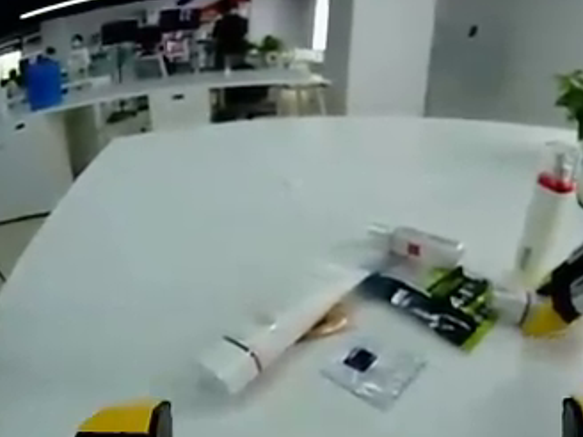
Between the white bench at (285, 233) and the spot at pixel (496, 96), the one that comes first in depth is the white bench at (285, 233).
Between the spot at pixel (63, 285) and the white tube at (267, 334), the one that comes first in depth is the white tube at (267, 334).
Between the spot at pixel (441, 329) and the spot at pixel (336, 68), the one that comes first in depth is the spot at pixel (441, 329).
